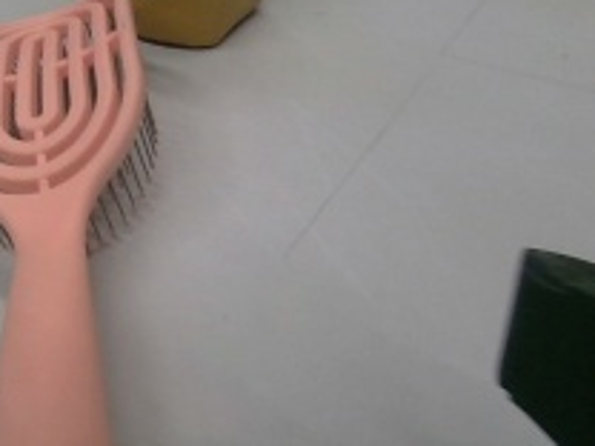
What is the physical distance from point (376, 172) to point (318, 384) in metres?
0.087

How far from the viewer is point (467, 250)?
0.198m

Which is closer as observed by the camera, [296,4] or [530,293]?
[530,293]

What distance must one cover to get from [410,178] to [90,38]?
0.120 m

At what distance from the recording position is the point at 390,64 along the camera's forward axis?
273mm

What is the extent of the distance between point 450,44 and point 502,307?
0.468 feet

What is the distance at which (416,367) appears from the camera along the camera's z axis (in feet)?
0.547

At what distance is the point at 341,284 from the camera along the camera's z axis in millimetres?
185

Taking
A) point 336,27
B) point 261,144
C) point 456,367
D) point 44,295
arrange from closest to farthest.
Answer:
point 44,295 < point 456,367 < point 261,144 < point 336,27

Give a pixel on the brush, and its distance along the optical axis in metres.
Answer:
[44, 207], 0.166 metres

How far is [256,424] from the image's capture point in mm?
151

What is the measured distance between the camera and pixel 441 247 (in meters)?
0.199

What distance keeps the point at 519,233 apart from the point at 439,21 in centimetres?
13.4

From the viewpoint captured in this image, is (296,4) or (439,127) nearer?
(439,127)

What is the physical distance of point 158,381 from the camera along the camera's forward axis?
0.518ft

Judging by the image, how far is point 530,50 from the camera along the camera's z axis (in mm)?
283

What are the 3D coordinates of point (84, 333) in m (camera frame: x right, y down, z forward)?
(-0.046, 0.024, 0.128)

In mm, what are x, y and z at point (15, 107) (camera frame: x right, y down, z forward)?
(-90, -37, 190)
